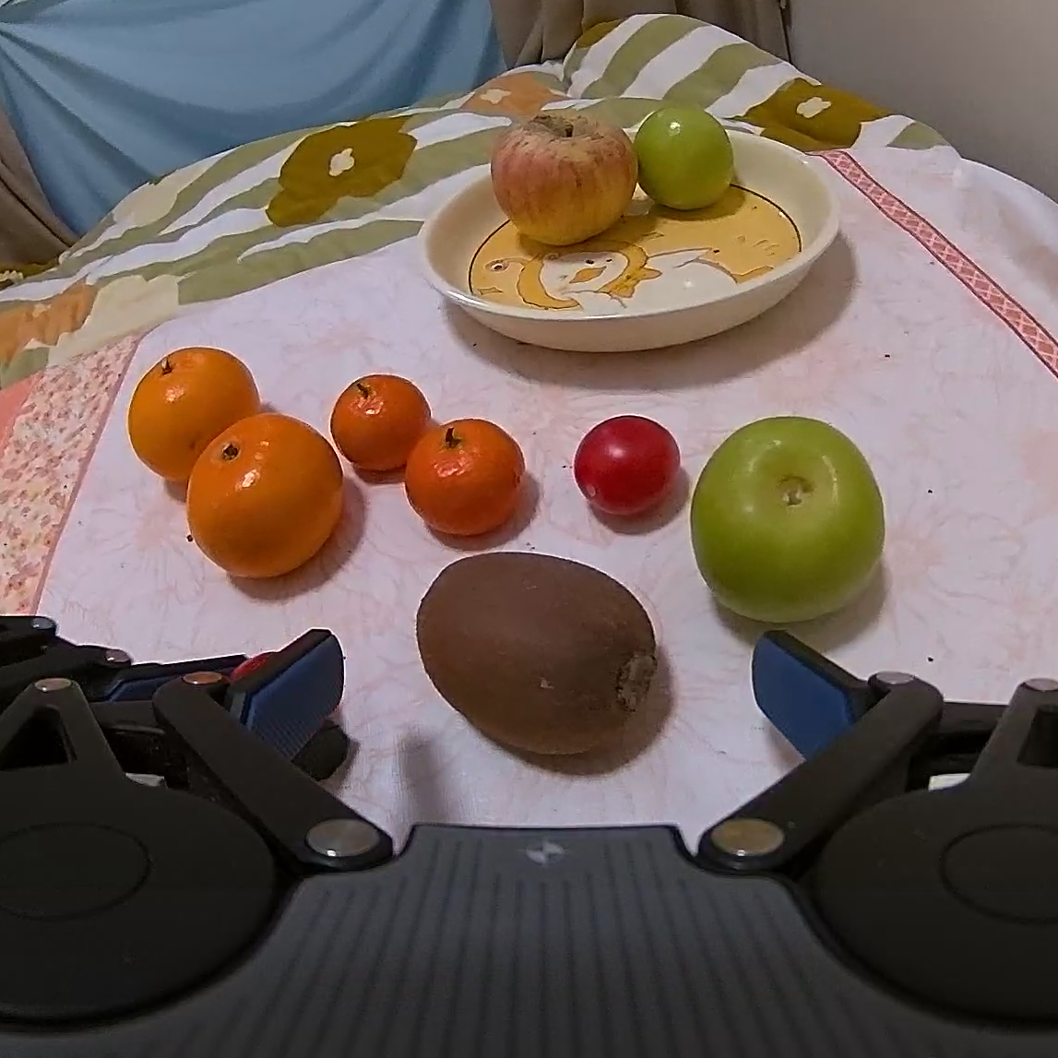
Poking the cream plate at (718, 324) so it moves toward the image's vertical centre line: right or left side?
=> Right.
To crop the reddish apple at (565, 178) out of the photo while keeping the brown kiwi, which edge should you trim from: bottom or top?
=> Top.
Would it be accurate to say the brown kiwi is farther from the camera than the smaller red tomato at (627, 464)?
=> No.
